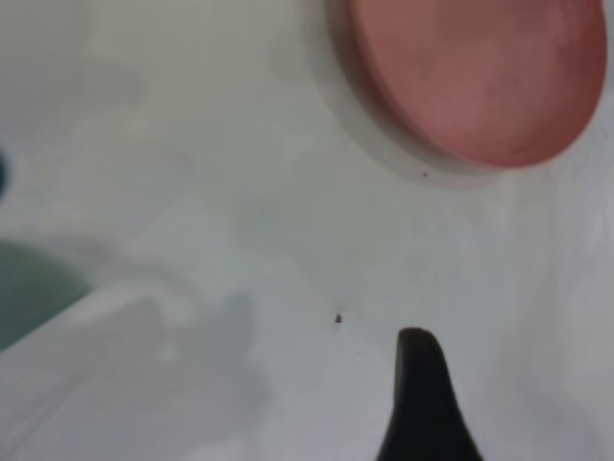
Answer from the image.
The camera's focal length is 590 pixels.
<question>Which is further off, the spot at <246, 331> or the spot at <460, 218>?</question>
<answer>The spot at <460, 218> is deeper.</answer>
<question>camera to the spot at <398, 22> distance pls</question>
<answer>Roughly 34.5 centimetres.</answer>
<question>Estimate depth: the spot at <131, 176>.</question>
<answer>Approximately 27.0 centimetres.</answer>
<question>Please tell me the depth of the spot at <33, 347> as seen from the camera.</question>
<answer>The camera is 24.4 centimetres from the spot at <33, 347>.</answer>
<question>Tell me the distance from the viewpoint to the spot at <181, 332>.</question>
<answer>Maybe 27.3 centimetres.</answer>
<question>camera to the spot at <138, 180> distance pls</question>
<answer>Estimated at 27.1 centimetres.</answer>
